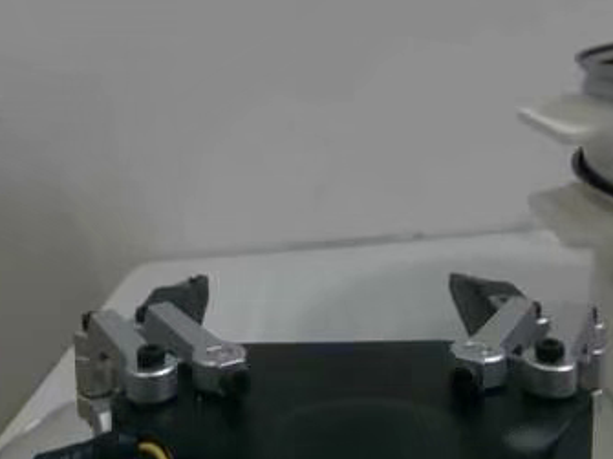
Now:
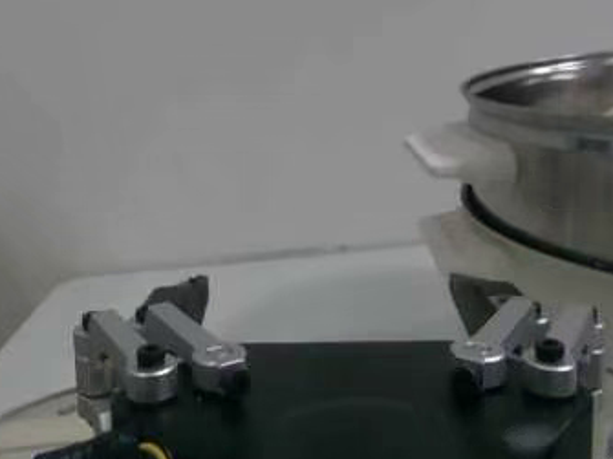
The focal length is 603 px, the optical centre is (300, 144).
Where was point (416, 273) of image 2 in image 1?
[505, 257]
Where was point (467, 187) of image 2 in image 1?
[581, 160]
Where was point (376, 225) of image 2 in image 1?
[451, 213]
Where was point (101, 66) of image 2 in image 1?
[180, 51]
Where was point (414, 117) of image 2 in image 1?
[493, 103]
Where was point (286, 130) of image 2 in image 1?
[363, 116]
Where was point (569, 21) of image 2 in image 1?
out of view
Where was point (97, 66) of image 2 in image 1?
[177, 51]
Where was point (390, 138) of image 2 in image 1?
[469, 124]
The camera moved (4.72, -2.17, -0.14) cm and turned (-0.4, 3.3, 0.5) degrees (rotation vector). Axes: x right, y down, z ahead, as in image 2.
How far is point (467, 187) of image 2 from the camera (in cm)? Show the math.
In image 1: (581, 160)
Lens distortion: small
Corrected for the turn = (581, 160) rotated by (0.4, -3.3, -0.5) degrees = (540, 153)
Shift in x = 540 - 467 = 73 px
Pixels from centre = 540 - 300 = 240 px
Depth = (focal length × move right - pixels from centre × move ahead) / shift = (603 × 4.72 - 240 × (-0.14)) / 73 = (2846.16 - (-33.6)) / 73 = 2879.76 / 73 = 39.4 cm
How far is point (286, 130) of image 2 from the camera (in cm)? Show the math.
In image 1: (363, 116)
Lens distortion: small
Corrected for the turn = (363, 116) rotated by (0.4, -3.3, -0.5) degrees = (328, 112)
Shift in x = 328 - 286 = 42 px
Pixels from centre = 328 - 300 = 28 px
Depth = (focal length × move right - pixels from centre × move ahead) / shift = (603 × 4.72 - 28 × (-0.14)) / 42 = (2846.16 - (-3.92)) / 42 = 2850.08 / 42 = 67.9 cm
